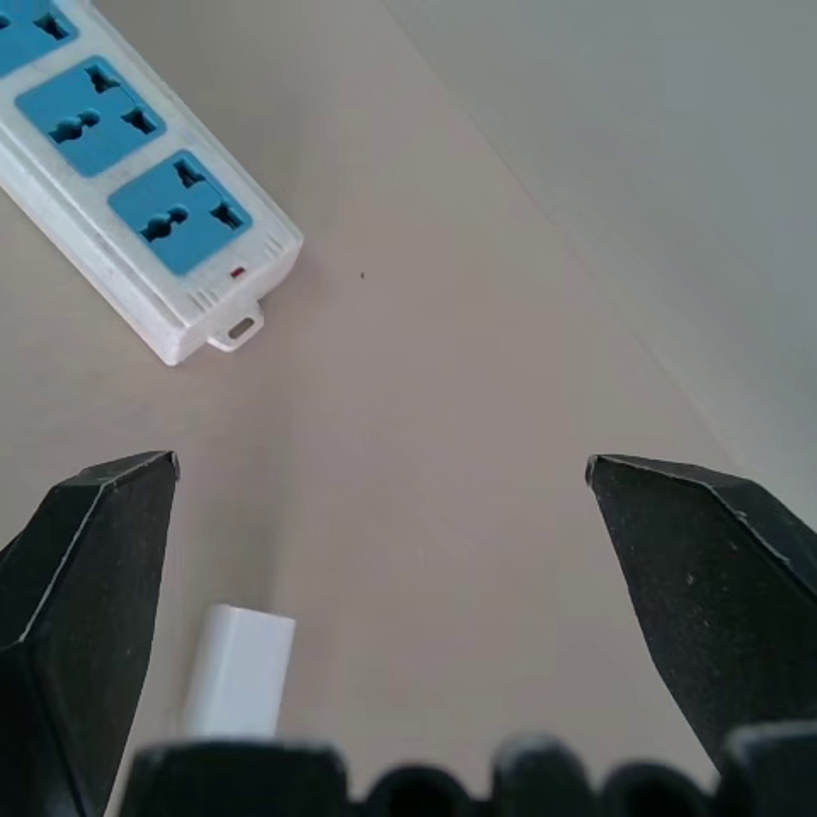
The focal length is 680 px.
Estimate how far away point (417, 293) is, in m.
0.284
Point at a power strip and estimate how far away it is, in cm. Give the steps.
Pixel: (38, 85)
Edge pixels: (12, 194), (149, 66)
Size in the image = √((149 - 12)² + (194 - 66)²) = 187 px
True size ≈ 6.3 cm
Distance from the camera = focal length × true size / size in the image = 680 × 6.3 / 187 = 22.9 cm
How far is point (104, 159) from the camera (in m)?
0.211
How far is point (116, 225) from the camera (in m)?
0.208
